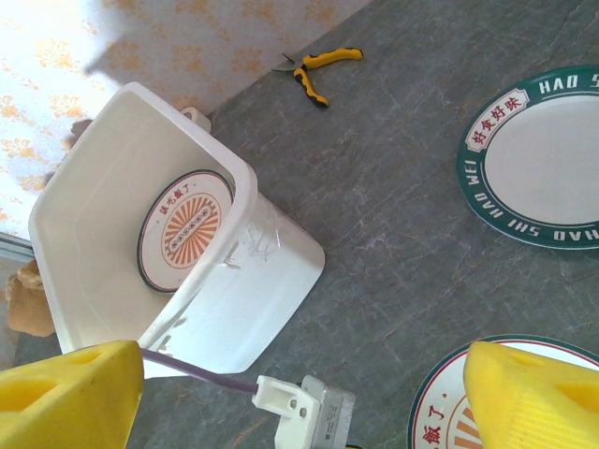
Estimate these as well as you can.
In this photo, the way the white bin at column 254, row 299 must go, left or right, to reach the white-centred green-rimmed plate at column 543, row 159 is right.
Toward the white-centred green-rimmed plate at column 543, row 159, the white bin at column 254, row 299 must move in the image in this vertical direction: up.
